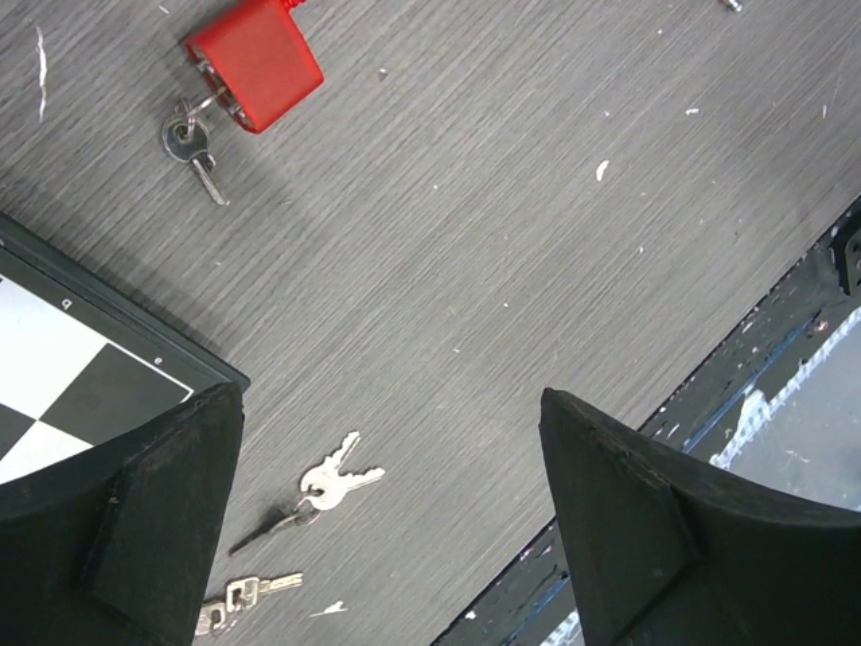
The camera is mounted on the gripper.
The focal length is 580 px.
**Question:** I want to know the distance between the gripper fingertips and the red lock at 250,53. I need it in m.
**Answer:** 0.116 m

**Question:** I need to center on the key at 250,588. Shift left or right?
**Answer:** Left

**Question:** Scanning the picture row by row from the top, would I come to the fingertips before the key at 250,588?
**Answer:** Yes

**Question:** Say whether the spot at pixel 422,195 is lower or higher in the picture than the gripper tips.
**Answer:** Higher

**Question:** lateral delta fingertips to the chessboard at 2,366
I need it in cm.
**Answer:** Left by 12.2 cm

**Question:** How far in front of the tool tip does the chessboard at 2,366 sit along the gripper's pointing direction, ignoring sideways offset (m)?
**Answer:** 0.025 m

